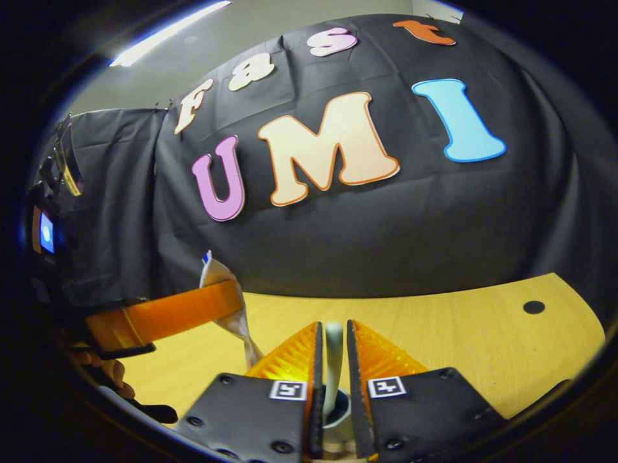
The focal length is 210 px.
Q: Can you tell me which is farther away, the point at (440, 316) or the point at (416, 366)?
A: point at (440, 316)
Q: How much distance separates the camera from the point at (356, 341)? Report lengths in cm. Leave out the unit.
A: 10.8
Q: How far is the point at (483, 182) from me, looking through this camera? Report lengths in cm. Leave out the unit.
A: 32.9
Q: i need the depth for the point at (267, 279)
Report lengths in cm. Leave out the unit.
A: 66.9
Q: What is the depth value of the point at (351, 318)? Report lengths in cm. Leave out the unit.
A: 40.7
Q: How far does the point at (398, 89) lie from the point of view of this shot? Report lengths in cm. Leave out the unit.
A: 38.7
